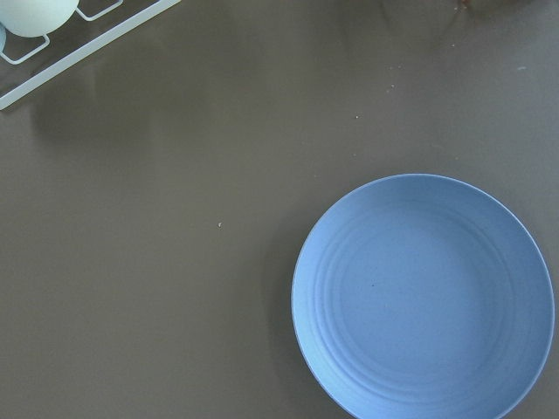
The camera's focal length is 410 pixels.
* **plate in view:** yes
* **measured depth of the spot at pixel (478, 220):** 37.6 centimeters
